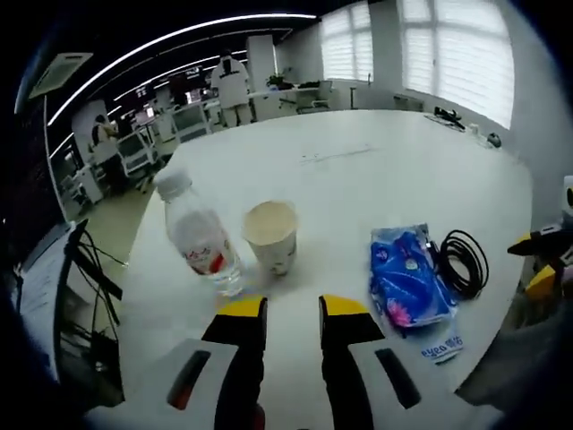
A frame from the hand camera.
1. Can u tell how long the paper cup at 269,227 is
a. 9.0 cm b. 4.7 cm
a.
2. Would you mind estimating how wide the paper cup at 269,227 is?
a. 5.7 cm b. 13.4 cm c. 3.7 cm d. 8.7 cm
a.
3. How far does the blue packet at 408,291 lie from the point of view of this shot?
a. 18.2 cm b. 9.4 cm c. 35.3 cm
a.
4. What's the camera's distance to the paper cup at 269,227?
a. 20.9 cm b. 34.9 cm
a.
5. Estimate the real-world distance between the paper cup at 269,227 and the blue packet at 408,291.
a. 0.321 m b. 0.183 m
b.
